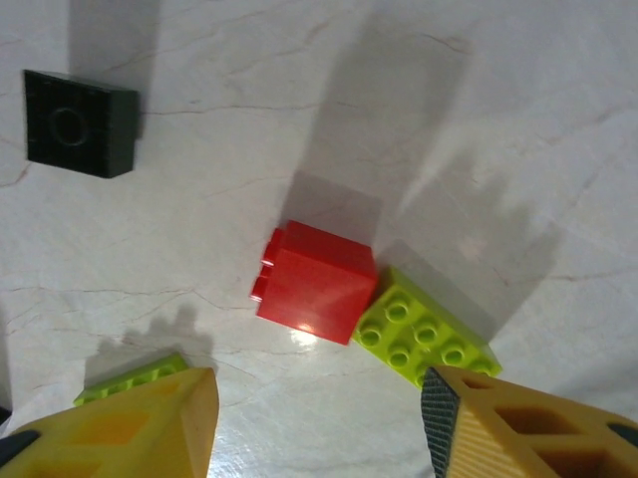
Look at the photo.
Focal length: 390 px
Which edge of the photo, right or left, is the lime green brick near (171, 363) nearer to? -> Left
If this photo were mirrored horizontally, on which side of the gripper would the black cube near (83, 121) appear, left or right? -> Right
If you slide a card upward over the picture from the bottom, which of the black cube near (83, 121) or the lime green brick near (171, 363) disappears sooner? -> The lime green brick
Working up from the photo's lower edge, would the red lego near (313, 288) be met sooner than the black cube near (83, 121)? -> Yes
In a left-right flipped copy of this picture, which side would the red lego near (313, 288) be on relative to the black cube near (83, 121), left or right? -> Left
When the lime green brick near (171, 363) is pulled away from the red lego near (313, 288), which side of the lime green brick near (171, 363) goes first, left or right? -> Left
